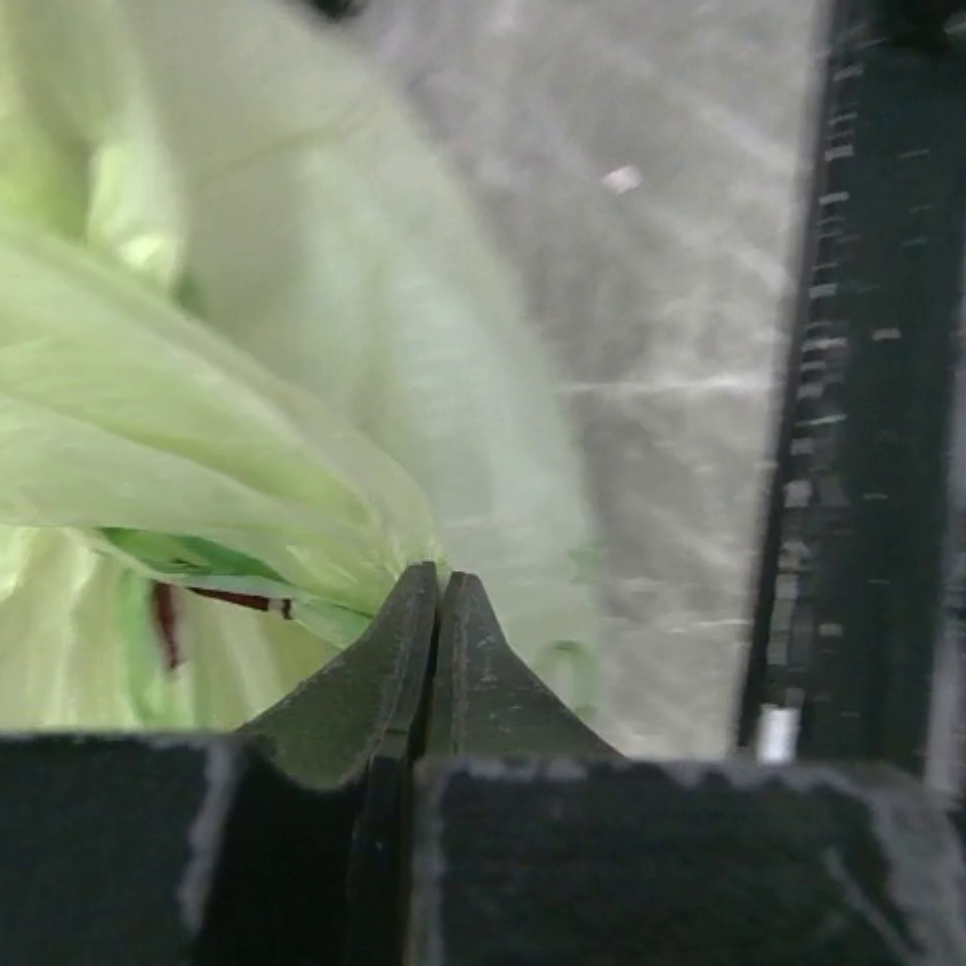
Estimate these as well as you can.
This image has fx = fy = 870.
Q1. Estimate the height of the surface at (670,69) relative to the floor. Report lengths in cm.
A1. 0.0 centimeters

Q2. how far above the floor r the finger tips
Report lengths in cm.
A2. 15.9 centimeters

